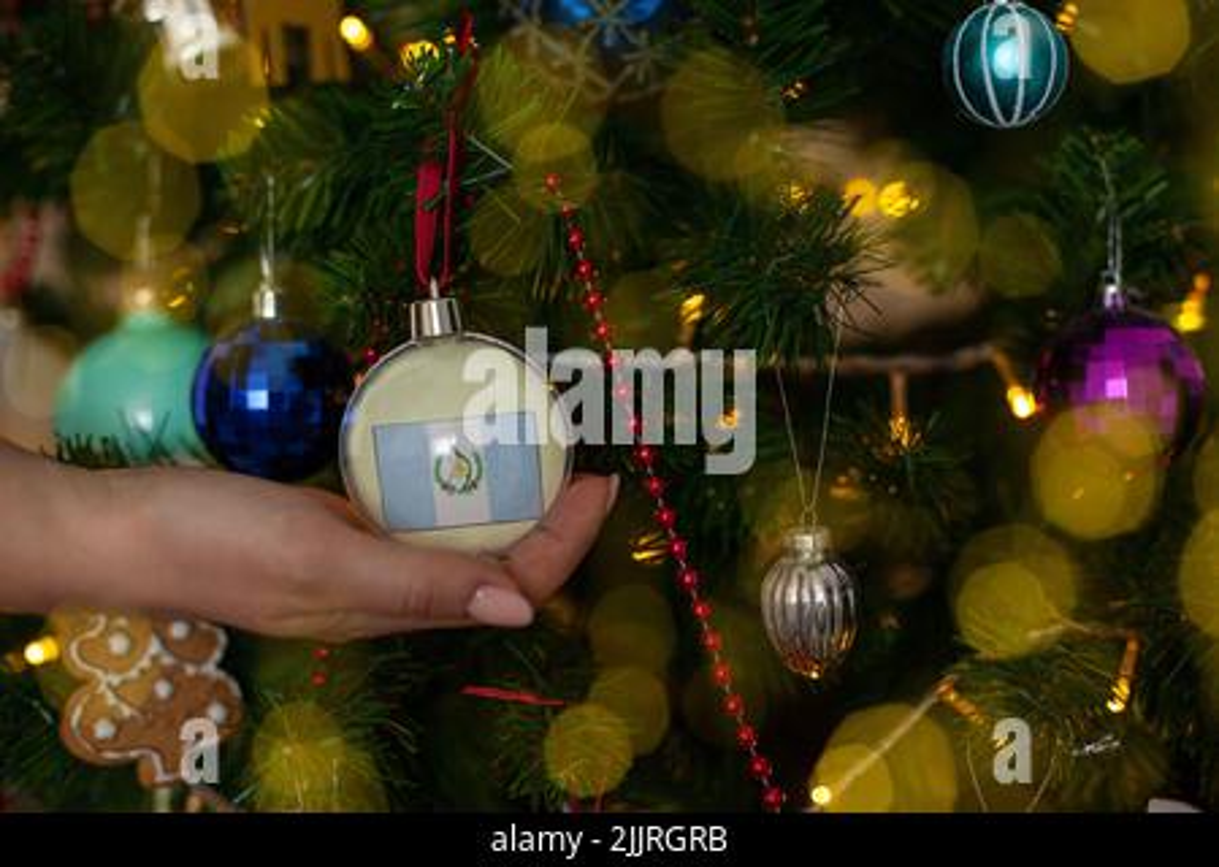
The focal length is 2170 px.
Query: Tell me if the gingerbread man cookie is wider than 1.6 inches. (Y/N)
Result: Y.
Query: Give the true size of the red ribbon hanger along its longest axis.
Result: 3.9 inches.
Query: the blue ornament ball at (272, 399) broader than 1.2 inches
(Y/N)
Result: Y.
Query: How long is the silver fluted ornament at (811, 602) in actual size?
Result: 2.2 inches.
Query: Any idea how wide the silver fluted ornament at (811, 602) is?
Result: 1.3 inches.
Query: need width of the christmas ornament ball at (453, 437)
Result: 3.1 inches.
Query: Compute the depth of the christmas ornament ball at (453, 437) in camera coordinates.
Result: 29.7 inches.
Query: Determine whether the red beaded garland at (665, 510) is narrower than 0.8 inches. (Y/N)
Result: Y.
